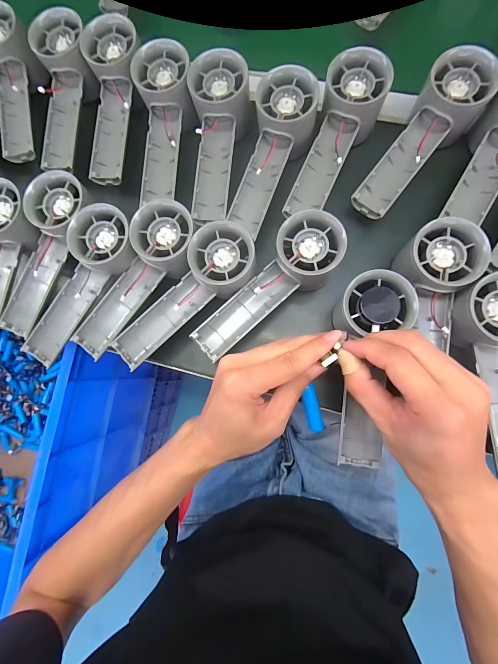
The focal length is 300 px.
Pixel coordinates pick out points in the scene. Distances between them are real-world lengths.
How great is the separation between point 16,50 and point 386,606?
69.8cm

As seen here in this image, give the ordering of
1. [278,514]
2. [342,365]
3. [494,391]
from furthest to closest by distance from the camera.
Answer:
[278,514] > [494,391] > [342,365]

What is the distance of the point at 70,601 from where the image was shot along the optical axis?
0.27 metres

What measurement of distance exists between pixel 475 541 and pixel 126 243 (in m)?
0.35

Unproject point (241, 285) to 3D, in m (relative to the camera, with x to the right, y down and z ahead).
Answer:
(-0.007, -0.043, 0.281)

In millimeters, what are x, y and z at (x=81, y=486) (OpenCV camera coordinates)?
(-284, 262, 514)

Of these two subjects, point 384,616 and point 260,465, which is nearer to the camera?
point 384,616

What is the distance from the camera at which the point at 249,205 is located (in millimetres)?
301

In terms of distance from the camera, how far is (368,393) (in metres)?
0.21

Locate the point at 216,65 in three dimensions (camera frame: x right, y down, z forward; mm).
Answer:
(-31, -255, 290)

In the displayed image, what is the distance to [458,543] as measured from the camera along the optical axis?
8.41 inches

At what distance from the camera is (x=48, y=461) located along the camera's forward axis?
1.360 ft

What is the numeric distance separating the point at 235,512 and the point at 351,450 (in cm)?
21.8

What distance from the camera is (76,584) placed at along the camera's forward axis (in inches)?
10.72

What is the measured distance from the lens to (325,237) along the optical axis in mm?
262

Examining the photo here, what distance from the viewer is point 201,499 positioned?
1.386ft

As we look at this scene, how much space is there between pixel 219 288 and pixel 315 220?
0.10 m

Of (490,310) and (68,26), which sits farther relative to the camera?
(68,26)

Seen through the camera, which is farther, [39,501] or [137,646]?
[39,501]

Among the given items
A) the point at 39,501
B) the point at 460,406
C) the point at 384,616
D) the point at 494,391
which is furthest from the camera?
the point at 39,501

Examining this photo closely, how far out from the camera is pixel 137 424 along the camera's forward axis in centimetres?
69.9

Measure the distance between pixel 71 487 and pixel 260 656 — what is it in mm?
387

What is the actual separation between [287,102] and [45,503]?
58.1 centimetres
